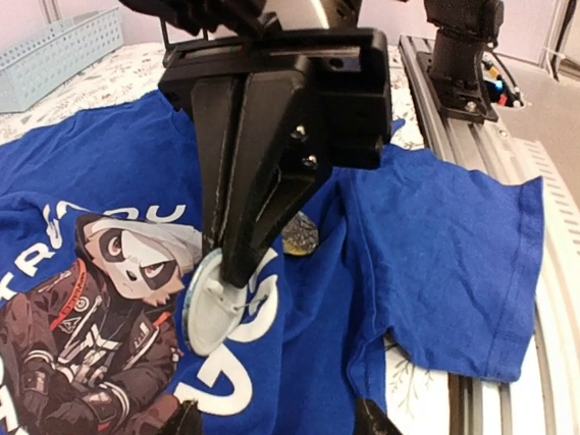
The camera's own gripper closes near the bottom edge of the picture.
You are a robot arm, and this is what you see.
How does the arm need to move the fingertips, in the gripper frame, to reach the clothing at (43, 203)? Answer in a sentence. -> For the tool tip to get to the clothing at (43, 203), move it 17.4 cm to the left, 1.8 cm up and 14.5 cm forward.
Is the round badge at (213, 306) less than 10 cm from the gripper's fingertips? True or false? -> True.
